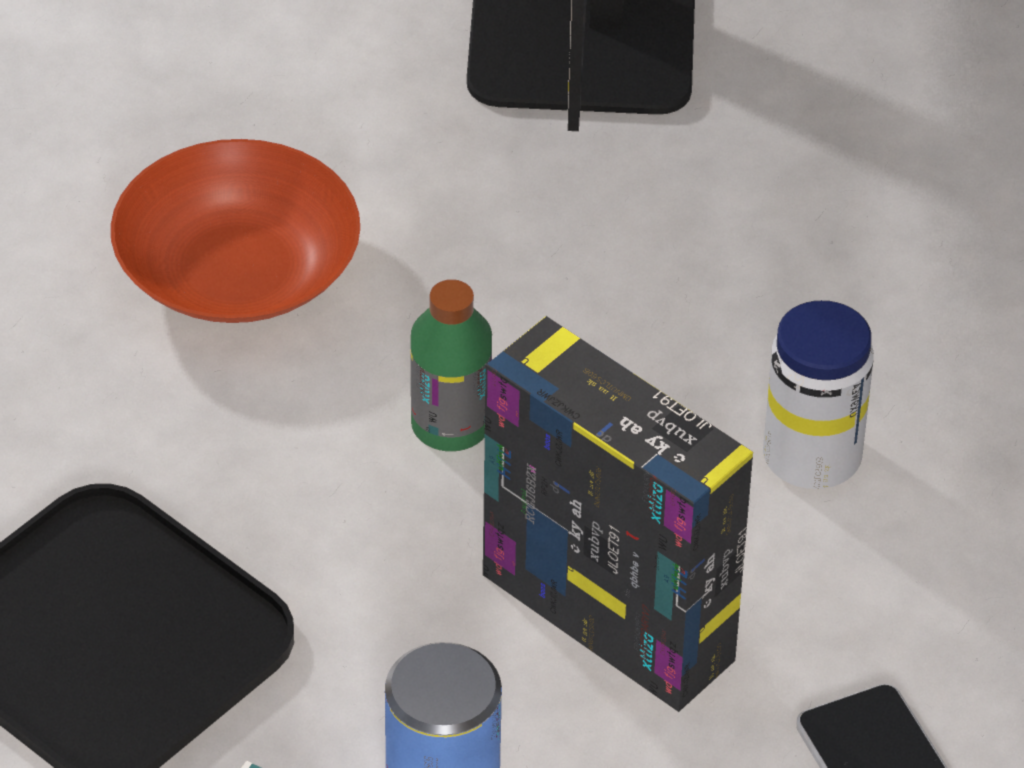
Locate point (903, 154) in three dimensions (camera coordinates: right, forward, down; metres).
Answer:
(0.291, 3.181, -0.171)

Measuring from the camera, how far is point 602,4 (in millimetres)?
3234

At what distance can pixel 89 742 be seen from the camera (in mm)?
2798

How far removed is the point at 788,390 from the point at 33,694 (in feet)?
1.79

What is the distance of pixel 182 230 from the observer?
122.38 inches

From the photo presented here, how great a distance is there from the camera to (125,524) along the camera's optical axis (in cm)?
292.4

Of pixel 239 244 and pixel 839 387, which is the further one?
pixel 239 244

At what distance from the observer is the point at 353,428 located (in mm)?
2990

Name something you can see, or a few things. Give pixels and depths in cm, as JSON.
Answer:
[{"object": "bowl", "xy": [235, 230], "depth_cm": 311.2}, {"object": "box", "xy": [614, 512], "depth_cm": 273.8}]

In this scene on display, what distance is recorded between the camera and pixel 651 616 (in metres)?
2.78

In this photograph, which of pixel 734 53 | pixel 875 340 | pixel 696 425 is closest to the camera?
pixel 696 425

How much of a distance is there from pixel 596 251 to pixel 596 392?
1.291 feet

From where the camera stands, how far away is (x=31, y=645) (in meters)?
2.85

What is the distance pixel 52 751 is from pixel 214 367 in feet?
1.18

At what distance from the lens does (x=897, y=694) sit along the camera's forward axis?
282.8 cm

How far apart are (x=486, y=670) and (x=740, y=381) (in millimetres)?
408

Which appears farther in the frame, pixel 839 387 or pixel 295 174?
pixel 295 174

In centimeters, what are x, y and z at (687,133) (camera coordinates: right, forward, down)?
(13.1, 319.2, -18.7)
